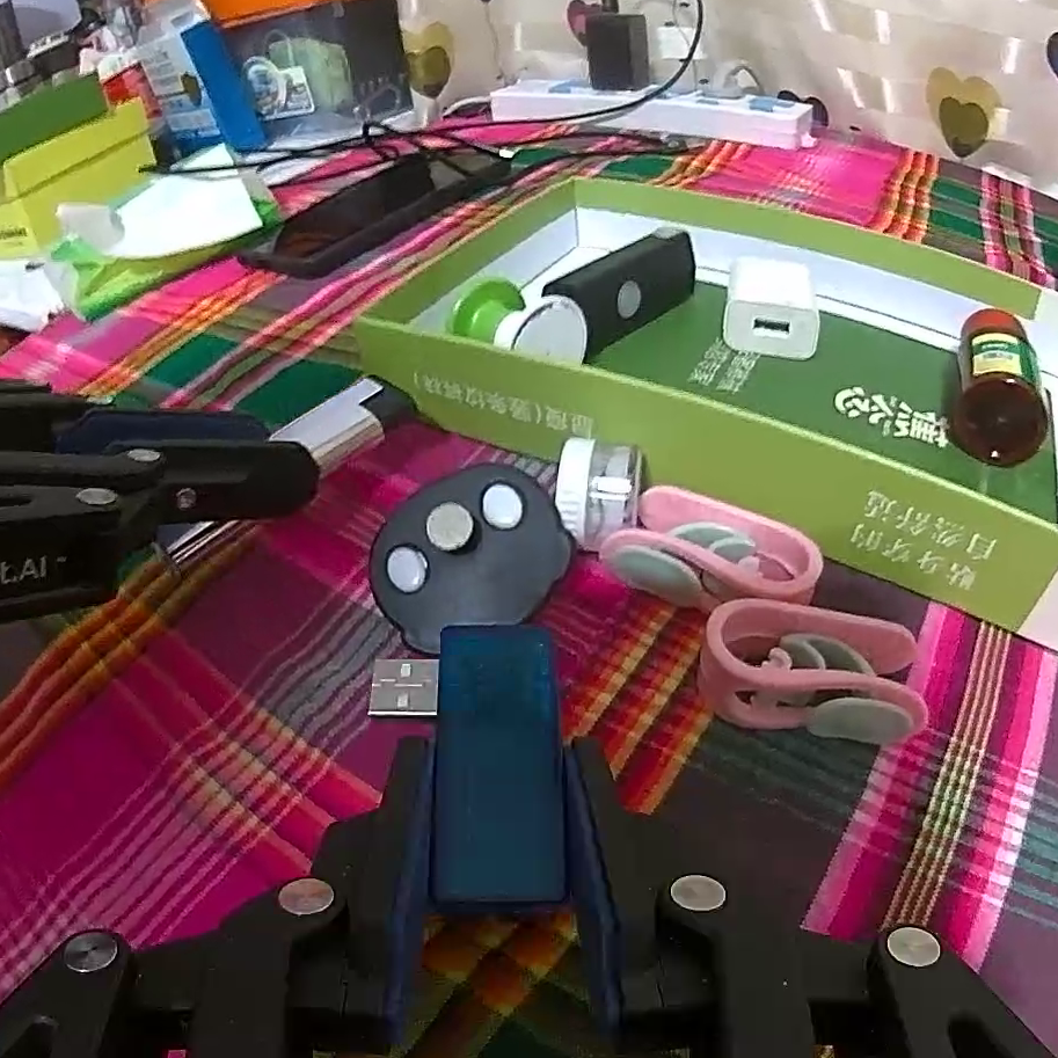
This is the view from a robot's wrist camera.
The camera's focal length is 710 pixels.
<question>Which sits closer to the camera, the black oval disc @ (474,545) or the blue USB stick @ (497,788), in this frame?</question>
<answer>The blue USB stick.</answer>
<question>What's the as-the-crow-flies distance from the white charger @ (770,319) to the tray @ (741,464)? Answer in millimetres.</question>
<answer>88 mm.</answer>
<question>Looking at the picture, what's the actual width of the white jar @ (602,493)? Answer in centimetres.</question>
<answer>2.0 cm.</answer>
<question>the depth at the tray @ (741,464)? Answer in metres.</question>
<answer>0.159 m.</answer>
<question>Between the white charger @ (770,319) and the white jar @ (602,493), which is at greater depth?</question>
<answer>The white charger.</answer>
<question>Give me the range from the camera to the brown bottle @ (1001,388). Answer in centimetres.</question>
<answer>16.0 cm.</answer>
